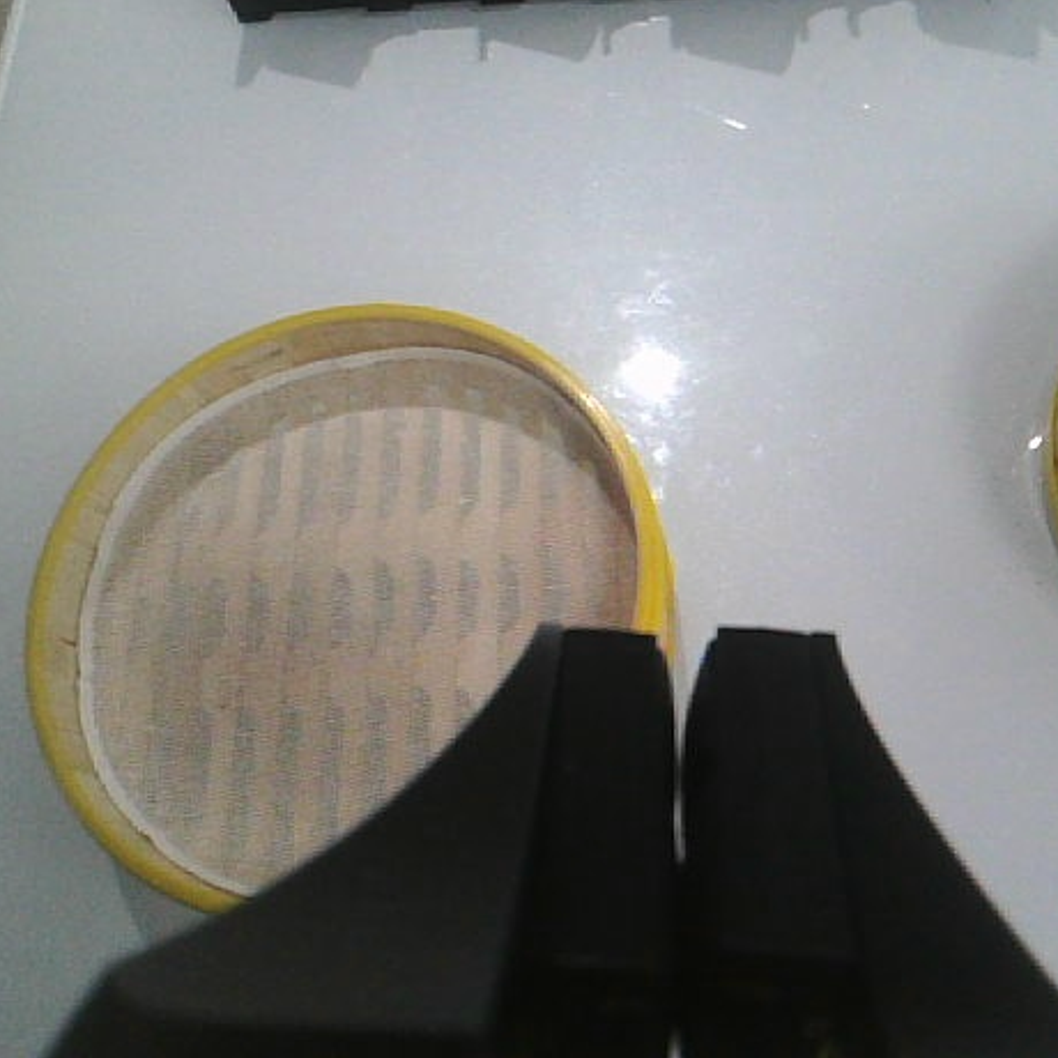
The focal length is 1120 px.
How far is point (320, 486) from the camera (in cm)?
45.5
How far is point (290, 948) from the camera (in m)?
0.067
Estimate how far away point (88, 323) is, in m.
0.524
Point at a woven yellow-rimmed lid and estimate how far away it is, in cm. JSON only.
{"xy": [309, 553], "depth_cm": 44.4}
